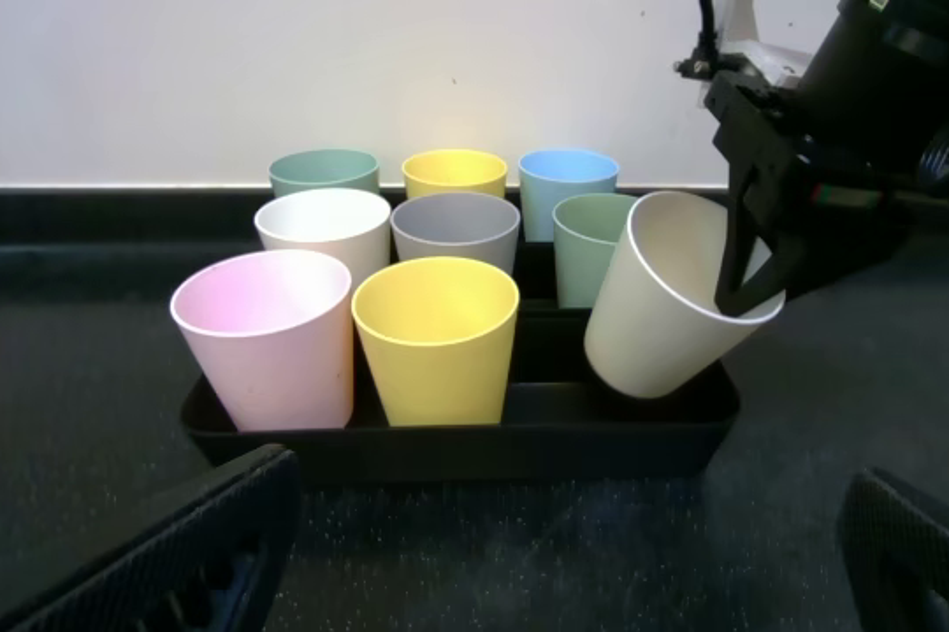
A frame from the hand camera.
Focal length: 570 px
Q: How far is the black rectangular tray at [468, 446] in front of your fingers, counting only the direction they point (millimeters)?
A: 136 millimeters.
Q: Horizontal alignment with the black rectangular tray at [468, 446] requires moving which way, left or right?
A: Left.
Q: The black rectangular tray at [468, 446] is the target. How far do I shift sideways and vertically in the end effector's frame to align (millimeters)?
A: Left: 43 millimeters, then down: 97 millimeters.
